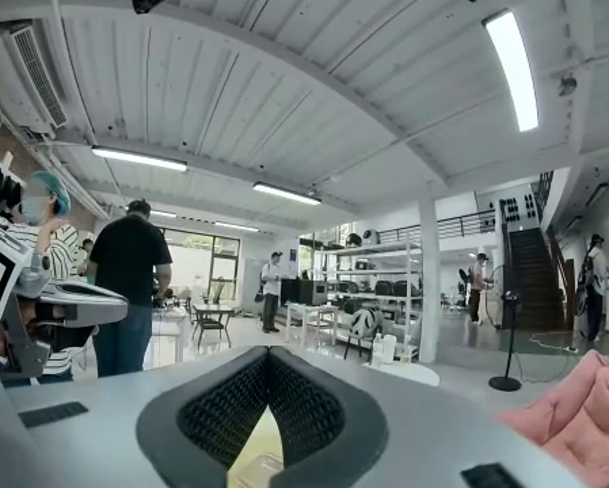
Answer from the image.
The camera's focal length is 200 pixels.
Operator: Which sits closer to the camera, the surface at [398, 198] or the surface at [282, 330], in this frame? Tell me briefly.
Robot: The surface at [398, 198], I think.
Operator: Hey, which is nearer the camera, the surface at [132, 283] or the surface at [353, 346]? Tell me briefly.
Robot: The surface at [132, 283].
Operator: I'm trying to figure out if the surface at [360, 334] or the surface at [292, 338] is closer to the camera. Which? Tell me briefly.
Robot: The surface at [360, 334] is closer.
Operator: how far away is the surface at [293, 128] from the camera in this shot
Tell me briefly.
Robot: The depth is 7 feet.
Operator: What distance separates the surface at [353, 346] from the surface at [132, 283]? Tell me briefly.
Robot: Estimated: 12 feet.
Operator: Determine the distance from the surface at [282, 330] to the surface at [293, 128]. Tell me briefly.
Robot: roughly 14 feet
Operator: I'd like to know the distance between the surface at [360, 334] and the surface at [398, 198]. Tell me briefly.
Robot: Around 8 feet, point to point.
